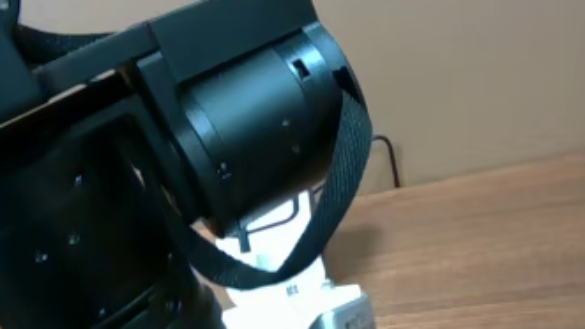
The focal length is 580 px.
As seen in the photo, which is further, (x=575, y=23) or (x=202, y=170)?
(x=575, y=23)

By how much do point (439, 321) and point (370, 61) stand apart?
288 millimetres

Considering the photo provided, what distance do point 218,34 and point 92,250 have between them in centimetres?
6.8

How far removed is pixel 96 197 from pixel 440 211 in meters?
0.443

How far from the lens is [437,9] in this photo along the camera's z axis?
0.549 m

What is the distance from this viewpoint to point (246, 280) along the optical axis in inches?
6.87

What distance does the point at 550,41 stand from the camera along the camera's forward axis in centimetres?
53.0

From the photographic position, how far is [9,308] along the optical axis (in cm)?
15.1

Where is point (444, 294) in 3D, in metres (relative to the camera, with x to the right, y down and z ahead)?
(0.117, 0.100, 0.427)

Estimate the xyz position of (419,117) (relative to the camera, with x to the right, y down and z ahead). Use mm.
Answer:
(134, -48, 598)

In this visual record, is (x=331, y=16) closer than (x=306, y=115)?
No

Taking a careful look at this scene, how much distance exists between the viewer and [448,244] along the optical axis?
49.0 centimetres

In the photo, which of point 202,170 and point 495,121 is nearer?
point 202,170

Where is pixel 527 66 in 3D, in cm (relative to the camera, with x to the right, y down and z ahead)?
(22.7, -9.4, 54.6)

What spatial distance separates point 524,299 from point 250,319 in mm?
238

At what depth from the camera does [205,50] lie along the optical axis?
0.165 meters

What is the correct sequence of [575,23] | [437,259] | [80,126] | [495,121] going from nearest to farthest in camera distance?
[80,126] < [437,259] < [575,23] < [495,121]

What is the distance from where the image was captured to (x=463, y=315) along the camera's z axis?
396 millimetres

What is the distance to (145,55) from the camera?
15.6 centimetres

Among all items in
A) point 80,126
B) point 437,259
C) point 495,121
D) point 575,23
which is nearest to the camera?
point 80,126

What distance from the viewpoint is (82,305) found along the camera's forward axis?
15.3 cm

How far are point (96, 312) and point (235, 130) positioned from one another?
6.2 centimetres

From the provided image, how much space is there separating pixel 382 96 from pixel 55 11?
0.372 meters
